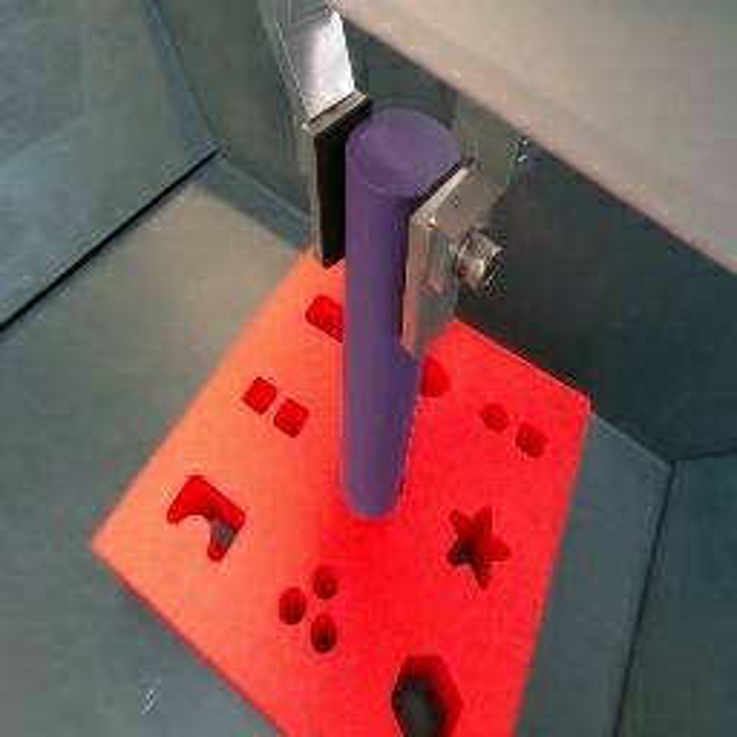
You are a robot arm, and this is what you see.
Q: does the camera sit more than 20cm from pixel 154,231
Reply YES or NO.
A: YES.
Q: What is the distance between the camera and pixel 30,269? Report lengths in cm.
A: Approx. 38.4cm.
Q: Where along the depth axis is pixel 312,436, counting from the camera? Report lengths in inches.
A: Approx. 11.3in.
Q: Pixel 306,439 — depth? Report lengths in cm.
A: Approx. 28.6cm.
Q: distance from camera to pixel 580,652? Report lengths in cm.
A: Approx. 28.4cm.
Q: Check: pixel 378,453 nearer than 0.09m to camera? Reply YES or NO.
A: NO.
